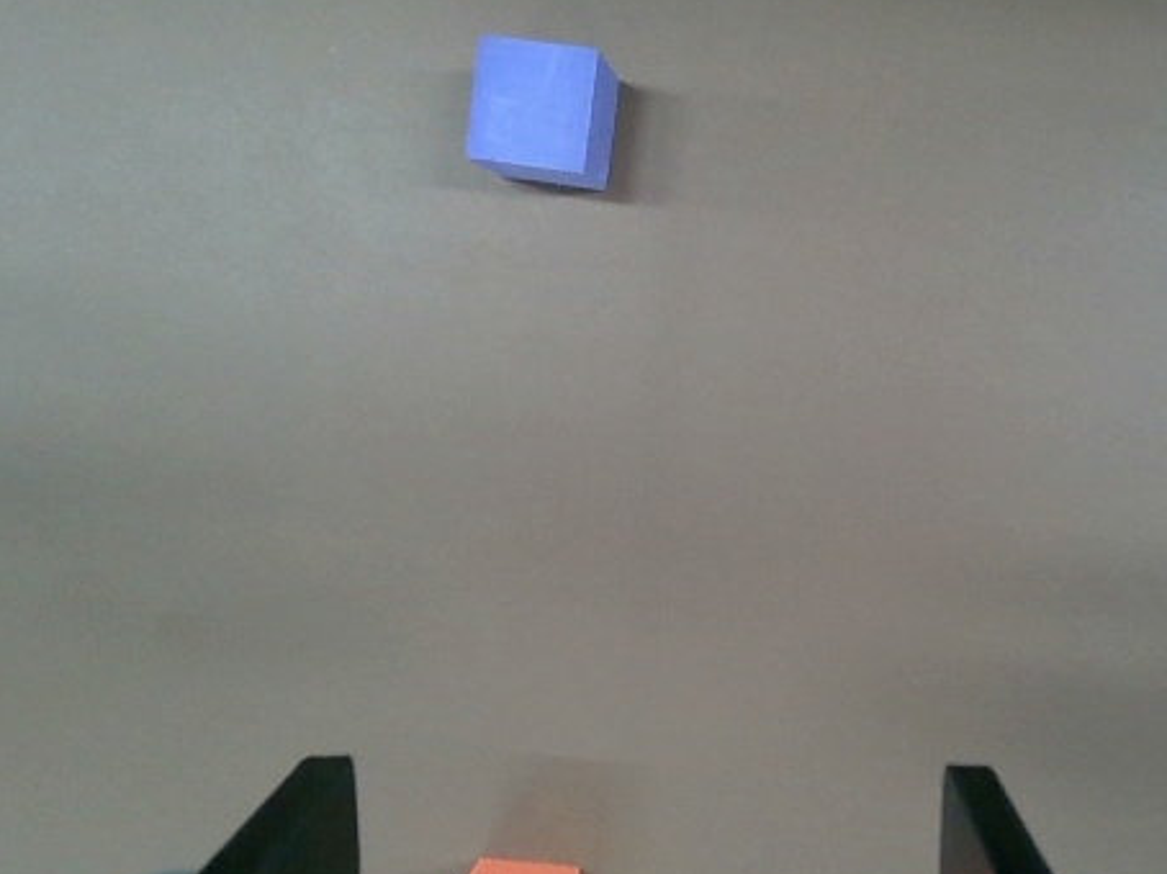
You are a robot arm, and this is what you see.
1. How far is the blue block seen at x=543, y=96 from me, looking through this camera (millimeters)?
479 millimeters.
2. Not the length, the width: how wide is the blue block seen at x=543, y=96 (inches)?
The blue block seen at x=543, y=96: about 2.8 inches.
